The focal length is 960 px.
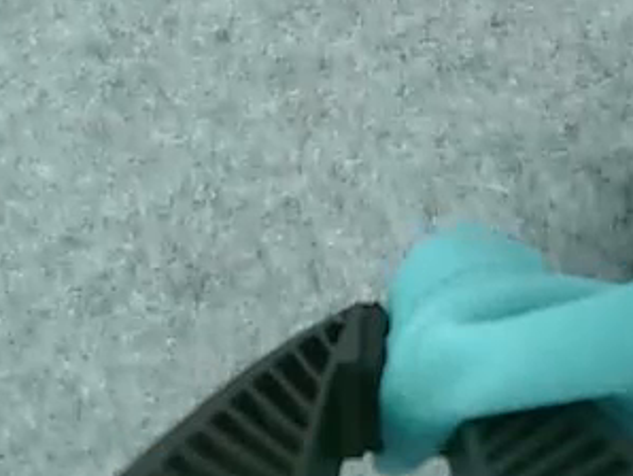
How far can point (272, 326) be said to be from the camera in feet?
0.62

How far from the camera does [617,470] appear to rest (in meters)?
0.10

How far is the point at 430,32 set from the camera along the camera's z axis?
7.38 inches

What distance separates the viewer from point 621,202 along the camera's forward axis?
0.554ft

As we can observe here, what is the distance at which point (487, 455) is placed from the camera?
107 millimetres

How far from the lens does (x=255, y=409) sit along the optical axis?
0.376 feet

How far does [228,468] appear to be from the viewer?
104 mm

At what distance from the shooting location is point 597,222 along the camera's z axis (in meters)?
0.17

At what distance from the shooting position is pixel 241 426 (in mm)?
110
